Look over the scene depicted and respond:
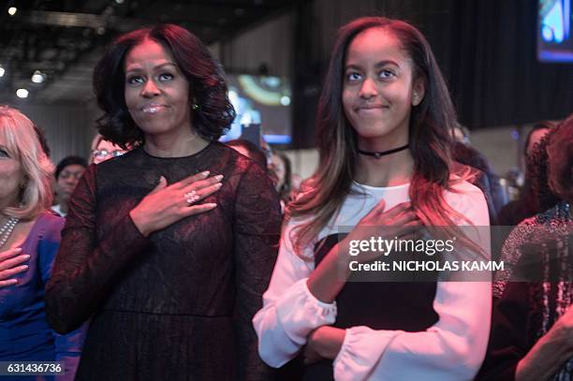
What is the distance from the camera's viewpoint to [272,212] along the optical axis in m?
1.57

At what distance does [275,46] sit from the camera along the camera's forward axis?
35.3ft

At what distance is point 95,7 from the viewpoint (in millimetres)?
6445

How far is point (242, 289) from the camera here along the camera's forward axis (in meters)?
1.53

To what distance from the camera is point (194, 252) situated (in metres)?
1.51

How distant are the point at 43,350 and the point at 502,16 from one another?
16.7 ft

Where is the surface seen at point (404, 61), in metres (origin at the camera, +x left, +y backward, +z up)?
(-0.21, -1.32, 0.23)

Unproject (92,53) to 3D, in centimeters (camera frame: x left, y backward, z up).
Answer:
(93, -362, 65)

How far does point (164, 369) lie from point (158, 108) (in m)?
0.54

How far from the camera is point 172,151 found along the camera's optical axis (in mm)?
1626

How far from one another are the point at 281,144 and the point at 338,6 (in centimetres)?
234

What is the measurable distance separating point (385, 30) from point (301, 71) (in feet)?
29.1

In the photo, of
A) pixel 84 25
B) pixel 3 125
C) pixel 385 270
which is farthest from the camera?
pixel 84 25

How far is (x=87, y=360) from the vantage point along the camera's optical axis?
155cm

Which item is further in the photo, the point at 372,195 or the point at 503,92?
the point at 503,92

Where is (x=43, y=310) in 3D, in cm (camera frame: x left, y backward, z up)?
(57, -179, -28)

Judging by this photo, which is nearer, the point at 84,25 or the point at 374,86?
the point at 374,86

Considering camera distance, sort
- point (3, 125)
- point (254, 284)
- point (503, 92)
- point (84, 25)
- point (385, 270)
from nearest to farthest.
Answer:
point (385, 270) < point (254, 284) < point (3, 125) < point (84, 25) < point (503, 92)

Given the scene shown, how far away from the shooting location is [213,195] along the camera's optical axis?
155 cm

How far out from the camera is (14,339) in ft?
5.70

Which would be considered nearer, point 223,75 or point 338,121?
point 338,121

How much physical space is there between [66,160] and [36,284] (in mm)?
875

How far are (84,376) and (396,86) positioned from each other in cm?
86
